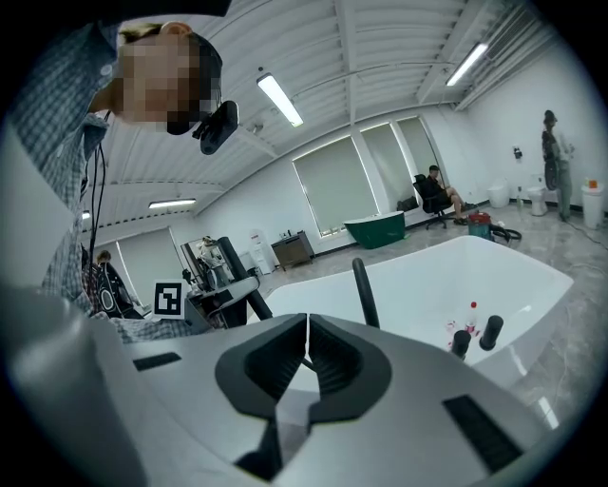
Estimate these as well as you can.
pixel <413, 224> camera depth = 2.7 metres
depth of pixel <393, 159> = 2.6 metres
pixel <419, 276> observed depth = 0.7 metres
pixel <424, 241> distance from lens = 2.0 metres
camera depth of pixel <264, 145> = 2.5 metres
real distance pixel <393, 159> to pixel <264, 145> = 2.8 metres
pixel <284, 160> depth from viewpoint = 3.2 metres
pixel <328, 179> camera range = 3.2 metres
